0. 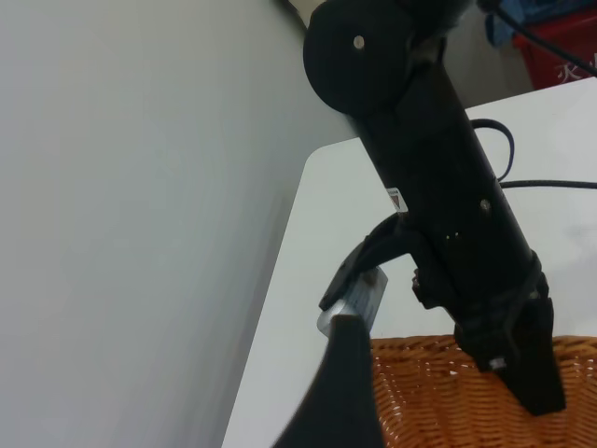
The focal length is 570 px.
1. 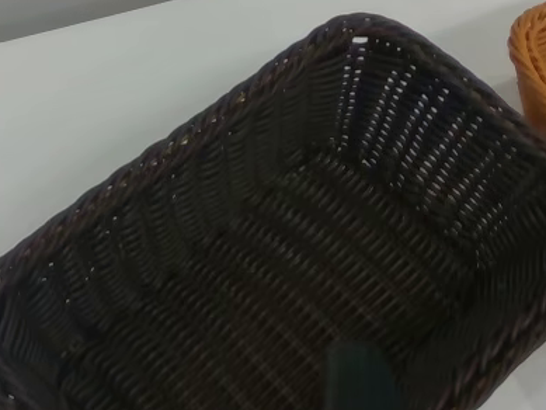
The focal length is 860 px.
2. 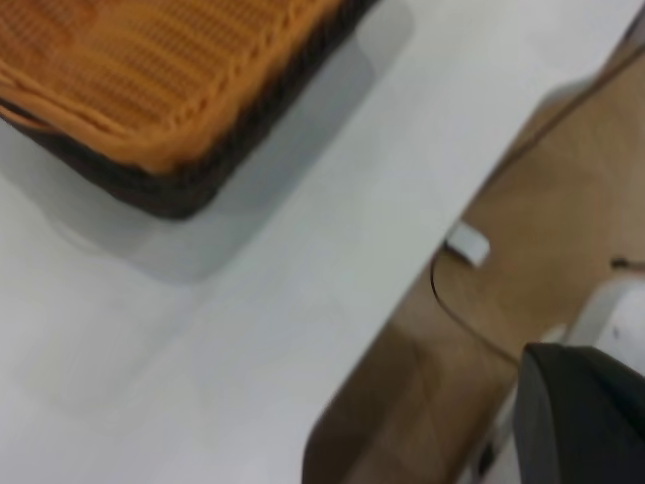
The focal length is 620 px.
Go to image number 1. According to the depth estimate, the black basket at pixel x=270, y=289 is 0.512 m from the camera.
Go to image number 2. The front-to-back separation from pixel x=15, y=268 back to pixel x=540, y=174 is 1.159 m.
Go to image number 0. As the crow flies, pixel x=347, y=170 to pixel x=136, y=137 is 0.317 m.
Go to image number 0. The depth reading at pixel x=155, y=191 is 0.646 m.
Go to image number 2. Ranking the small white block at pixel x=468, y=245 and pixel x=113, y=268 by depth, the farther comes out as the small white block at pixel x=468, y=245.
